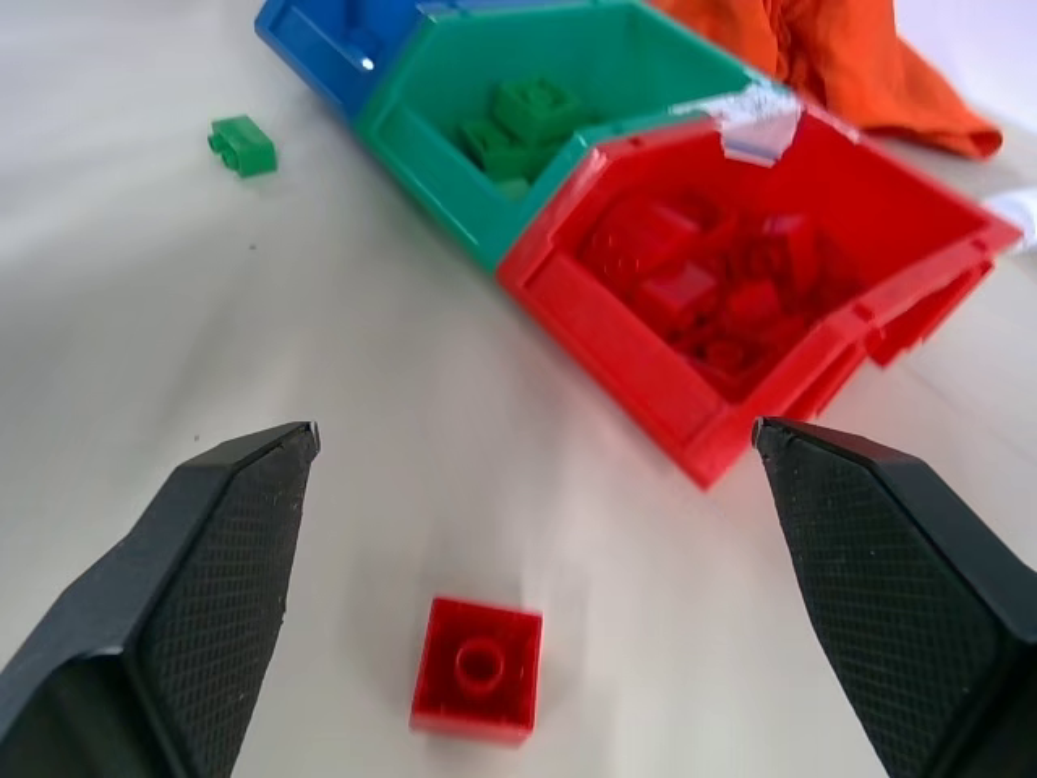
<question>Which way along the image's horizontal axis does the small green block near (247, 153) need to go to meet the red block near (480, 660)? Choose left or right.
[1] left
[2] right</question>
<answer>2</answer>
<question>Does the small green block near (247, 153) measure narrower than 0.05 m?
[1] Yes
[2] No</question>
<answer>1</answer>
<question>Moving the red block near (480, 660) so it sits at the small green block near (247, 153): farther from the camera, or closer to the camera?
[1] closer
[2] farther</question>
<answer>2</answer>
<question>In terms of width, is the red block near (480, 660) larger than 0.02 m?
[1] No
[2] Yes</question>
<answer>2</answer>
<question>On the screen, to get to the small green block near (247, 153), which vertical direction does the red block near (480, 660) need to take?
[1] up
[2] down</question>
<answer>1</answer>
